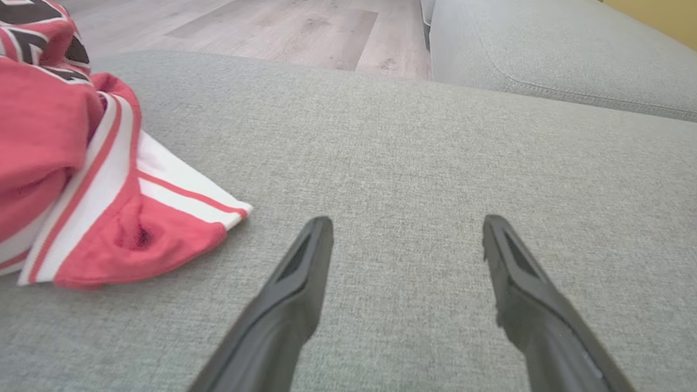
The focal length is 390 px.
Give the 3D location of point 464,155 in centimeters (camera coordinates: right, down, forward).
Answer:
(7.4, -2.6, 23.8)

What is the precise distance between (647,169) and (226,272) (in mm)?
269

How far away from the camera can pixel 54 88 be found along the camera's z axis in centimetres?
16.9

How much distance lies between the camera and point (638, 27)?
31.20 inches

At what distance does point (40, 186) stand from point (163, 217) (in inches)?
1.69

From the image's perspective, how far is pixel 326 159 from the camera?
229 millimetres

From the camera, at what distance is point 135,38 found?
4.821 feet

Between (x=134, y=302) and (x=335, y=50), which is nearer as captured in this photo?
(x=134, y=302)

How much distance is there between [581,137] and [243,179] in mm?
241

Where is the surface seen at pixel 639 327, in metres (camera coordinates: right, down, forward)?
(0.120, 0.055, 0.142)

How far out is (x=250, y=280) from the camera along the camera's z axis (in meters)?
0.16

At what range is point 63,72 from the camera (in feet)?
0.58

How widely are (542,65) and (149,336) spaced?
0.58 meters

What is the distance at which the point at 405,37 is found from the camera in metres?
1.80

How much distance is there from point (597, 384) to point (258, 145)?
21.3 centimetres

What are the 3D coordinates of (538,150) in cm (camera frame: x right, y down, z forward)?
(13.0, -3.2, 24.8)

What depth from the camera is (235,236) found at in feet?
0.58

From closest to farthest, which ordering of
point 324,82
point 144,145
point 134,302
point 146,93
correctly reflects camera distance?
point 134,302, point 144,145, point 146,93, point 324,82

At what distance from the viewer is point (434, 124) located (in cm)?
27.3

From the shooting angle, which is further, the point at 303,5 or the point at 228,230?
the point at 303,5

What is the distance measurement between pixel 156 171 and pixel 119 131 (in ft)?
0.08

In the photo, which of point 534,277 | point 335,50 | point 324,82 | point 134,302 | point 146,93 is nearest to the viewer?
point 534,277
